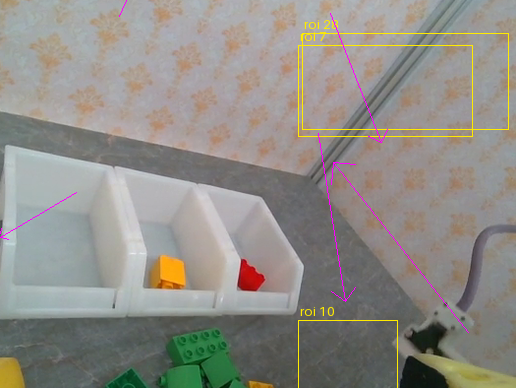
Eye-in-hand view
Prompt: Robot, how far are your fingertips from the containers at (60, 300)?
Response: roughly 29.2 cm

